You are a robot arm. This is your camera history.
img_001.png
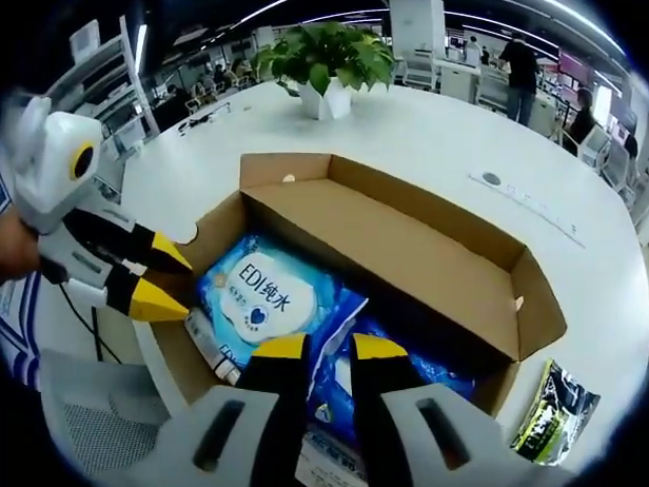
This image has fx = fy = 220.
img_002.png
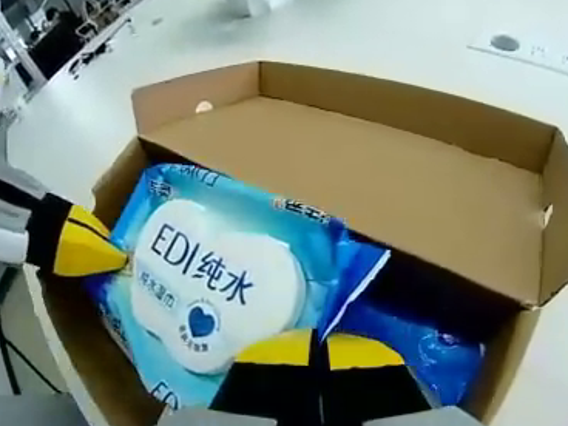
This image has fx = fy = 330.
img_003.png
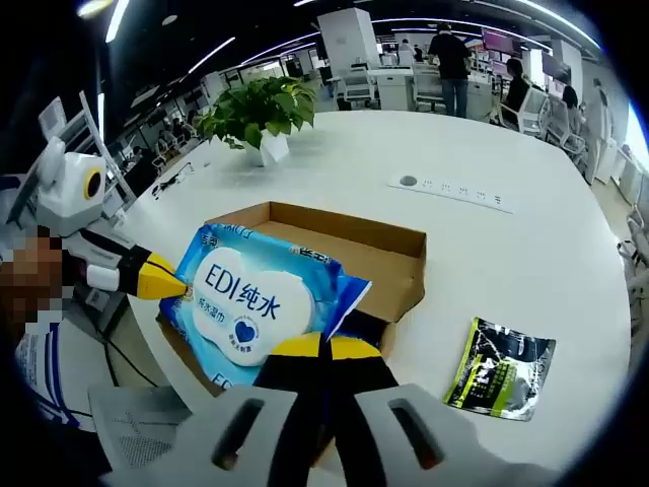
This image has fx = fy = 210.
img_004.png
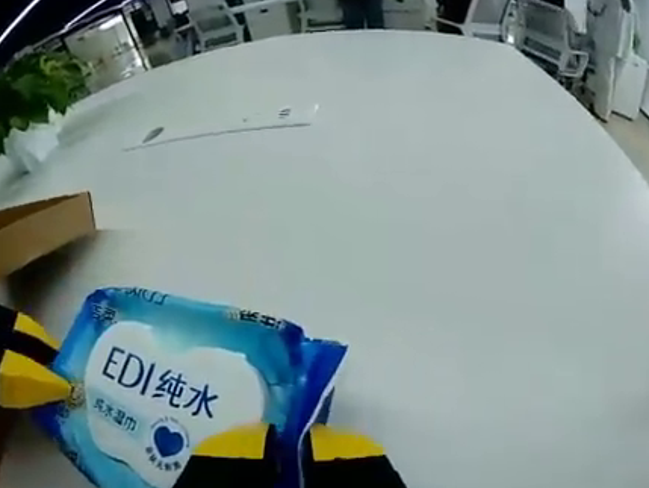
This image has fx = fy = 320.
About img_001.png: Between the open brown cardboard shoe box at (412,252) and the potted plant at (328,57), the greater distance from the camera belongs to the potted plant.
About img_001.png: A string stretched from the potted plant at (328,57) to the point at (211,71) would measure 667cm.
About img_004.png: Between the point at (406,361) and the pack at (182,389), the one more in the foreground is the pack at (182,389).
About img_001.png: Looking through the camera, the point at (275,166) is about 25cm away.
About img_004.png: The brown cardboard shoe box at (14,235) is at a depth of 16cm.
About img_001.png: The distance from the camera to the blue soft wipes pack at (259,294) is 19cm.
